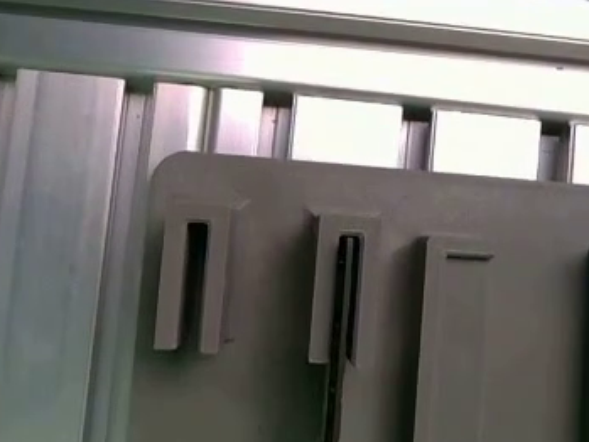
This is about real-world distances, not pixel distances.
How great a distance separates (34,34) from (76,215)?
5.2 centimetres

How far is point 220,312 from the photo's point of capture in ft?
0.51

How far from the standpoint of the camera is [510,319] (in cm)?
18.2

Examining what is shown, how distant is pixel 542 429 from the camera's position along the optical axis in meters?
0.18

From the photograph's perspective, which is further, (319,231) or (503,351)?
(503,351)

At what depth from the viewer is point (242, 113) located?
7.29 inches

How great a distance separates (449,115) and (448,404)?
0.255 feet

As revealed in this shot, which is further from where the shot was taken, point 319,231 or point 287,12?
point 287,12

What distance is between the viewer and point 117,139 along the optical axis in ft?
0.60

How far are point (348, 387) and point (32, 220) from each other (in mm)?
97

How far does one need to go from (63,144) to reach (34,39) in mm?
30

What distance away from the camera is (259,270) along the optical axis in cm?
17.9

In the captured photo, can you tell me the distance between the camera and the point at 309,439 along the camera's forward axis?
180mm

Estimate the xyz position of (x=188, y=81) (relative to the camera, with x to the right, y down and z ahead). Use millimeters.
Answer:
(-30, -39, 185)

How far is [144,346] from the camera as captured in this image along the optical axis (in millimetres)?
179

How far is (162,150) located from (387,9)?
74 mm

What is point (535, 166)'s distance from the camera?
18.9 centimetres

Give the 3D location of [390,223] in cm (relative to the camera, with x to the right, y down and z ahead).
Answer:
(2.5, 0.1, 18.0)

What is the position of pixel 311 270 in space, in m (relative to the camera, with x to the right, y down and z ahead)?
(0.004, 0.013, 0.180)

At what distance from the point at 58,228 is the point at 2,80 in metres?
0.04
